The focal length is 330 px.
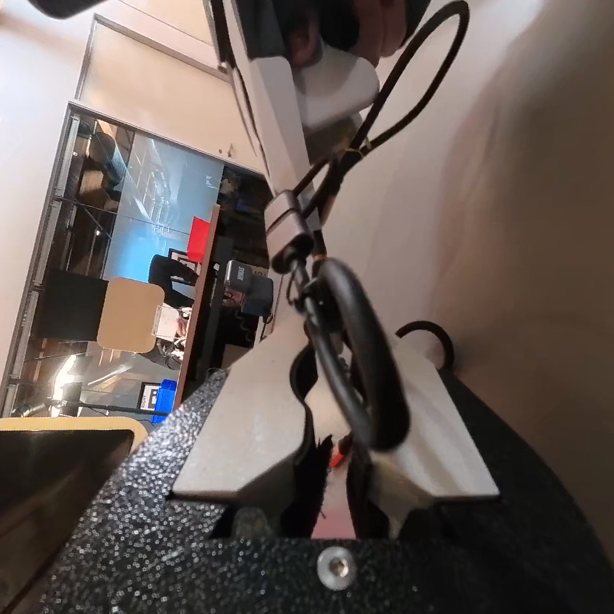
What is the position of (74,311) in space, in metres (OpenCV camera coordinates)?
(-0.993, 0.040, 1.530)

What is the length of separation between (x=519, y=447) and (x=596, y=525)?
49 millimetres

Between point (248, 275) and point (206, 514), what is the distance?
58.3cm

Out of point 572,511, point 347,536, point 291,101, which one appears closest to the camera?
point 572,511

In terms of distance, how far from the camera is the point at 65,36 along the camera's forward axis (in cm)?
376.1

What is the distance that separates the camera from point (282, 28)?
144 millimetres

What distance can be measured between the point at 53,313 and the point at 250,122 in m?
1.648

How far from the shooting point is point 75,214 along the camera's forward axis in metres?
3.699

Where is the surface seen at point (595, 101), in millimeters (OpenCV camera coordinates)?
(104, -72, 118)

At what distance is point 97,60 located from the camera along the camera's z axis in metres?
3.855

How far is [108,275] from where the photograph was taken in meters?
3.732

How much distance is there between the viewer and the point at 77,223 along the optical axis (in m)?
3.693

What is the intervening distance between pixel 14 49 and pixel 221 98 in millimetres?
1854

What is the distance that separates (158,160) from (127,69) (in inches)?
36.62

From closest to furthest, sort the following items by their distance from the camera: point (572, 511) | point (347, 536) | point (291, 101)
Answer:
point (572, 511)
point (291, 101)
point (347, 536)

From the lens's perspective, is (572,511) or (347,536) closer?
(572,511)

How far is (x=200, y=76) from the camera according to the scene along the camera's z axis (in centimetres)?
416.9

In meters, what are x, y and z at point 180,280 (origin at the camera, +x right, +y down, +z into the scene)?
(-0.763, -0.135, 2.140)

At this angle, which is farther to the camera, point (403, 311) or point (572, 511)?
point (403, 311)

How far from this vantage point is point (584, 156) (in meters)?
0.116

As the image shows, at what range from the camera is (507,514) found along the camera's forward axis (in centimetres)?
5.4

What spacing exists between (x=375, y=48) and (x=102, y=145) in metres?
4.475
